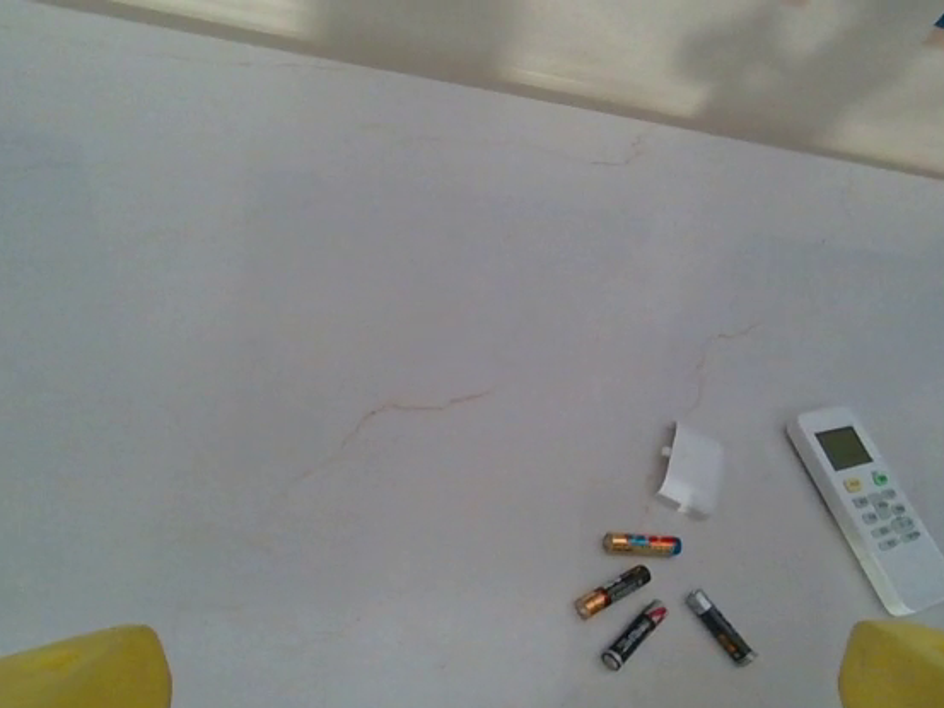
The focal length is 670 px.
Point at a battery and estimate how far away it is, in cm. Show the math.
Position in the image: (709, 615)
Edges: (690, 593), (748, 662)
Size in pixels = √((748 − 690)² + (662 − 593)²) = 90 px
Real size ≈ 4.3 cm
Distance = focal length × real size ÷ size in pixels = 670 × 4.3 ÷ 90 = 32.0 cm
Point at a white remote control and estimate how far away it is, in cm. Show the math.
Position in the image: (907, 570)
Edges: (812, 411), (928, 604)
Size in pixels = √((928 − 812)² + (604 − 411)²) = 225 px
Real size ≈ 12.8 cm
Distance = focal length × real size ÷ size in pixels = 670 × 12.8 ÷ 225 = 38.1 cm
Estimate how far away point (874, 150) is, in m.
0.67
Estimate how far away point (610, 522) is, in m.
0.36
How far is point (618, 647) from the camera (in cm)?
31.4
